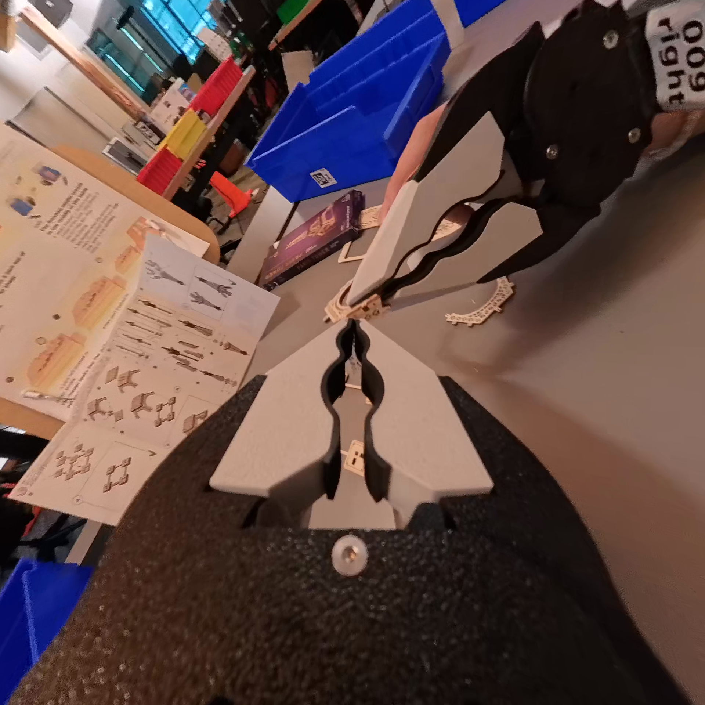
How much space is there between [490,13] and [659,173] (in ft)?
1.59

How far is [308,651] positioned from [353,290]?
0.13 m

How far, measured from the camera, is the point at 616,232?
0.21 metres

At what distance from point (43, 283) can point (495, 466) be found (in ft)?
1.70

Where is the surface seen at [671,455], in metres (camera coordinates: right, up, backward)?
(0.162, -0.052, -0.150)

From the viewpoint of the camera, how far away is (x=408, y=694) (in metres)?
0.04

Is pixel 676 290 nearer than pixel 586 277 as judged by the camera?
Yes

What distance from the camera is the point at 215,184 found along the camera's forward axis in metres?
3.01

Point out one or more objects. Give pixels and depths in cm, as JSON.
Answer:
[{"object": "white label", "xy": [677, 65], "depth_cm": 11.6}, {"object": "square code sticker", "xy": [322, 178], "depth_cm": 48.2}, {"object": "poster", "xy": [57, 248], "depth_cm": 36.9}, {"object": "purple box", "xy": [313, 240], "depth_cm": 43.5}, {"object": "instruction sheet", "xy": [183, 343], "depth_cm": 39.0}, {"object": "blue bin", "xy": [343, 126], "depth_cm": 36.9}]

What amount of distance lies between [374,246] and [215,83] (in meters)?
2.27

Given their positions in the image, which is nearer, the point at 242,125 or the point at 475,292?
the point at 475,292

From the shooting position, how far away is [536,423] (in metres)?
0.19

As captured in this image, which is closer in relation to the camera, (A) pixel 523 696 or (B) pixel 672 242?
(A) pixel 523 696

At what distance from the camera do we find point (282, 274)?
1.486 feet

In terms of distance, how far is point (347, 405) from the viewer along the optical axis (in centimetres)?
28.6

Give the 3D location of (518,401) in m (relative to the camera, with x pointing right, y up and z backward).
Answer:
(0.113, -0.033, -0.202)

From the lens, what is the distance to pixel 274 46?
8.906 ft

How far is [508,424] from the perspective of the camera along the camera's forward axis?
199 mm
